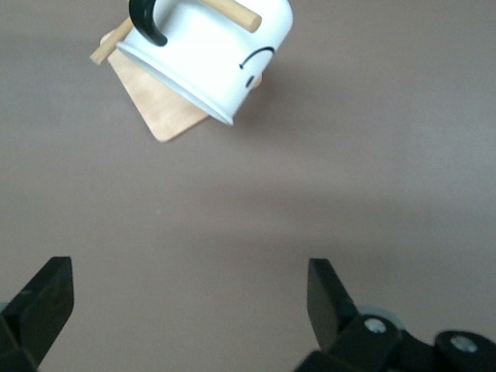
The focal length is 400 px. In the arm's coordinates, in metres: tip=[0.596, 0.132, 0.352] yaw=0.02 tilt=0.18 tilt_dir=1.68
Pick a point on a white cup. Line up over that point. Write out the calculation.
White cup: at (210, 62)
Spot straight below the gripper: (213, 201)
Gap right in the image ~ 0.008 m
Gap up in the image ~ 0.107 m
Image right, in the arm's axes = (cos(yaw), sin(yaw)) = (cos(0.02), sin(0.02)) = (1.000, 0.020)
Image up, in the arm's axes = (-sin(yaw), cos(yaw)) = (-0.020, 1.000)
Move = gap right * image right + gap up * image up = 0.008 * (1.000, 0.020) + 0.107 * (-0.020, 1.000) = (0.006, 0.107) m
Goal = tip + move = (0.596, 0.132) + (0.006, 0.107) = (0.602, 0.239) m
Length of the move = sqrt(0.006**2 + 0.107**2) = 0.107 m
Lined up already (within 0.02 m)? 0.107 >= 0.02, so no
